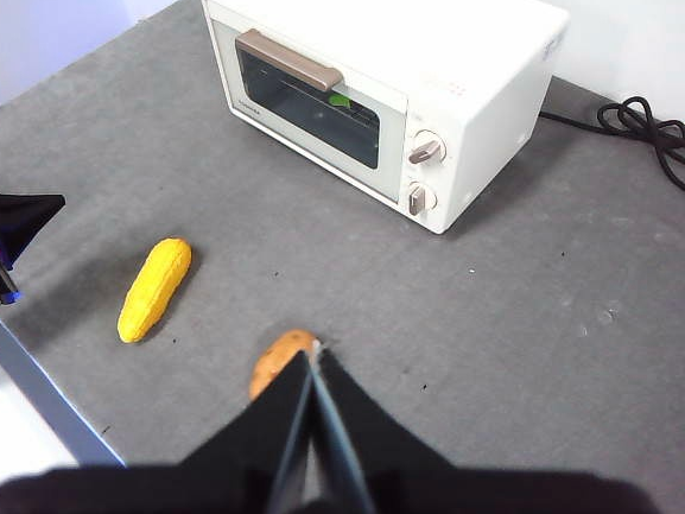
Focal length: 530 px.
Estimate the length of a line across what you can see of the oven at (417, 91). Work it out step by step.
True size ≈ 42.4 cm
Edge pixels: (206, 18), (532, 132)
Size in pixels = √((532 - 206)² + (132 - 18)²) = 345 px
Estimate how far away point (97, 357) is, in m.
0.59
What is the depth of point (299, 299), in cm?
61.9
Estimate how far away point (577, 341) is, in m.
0.57
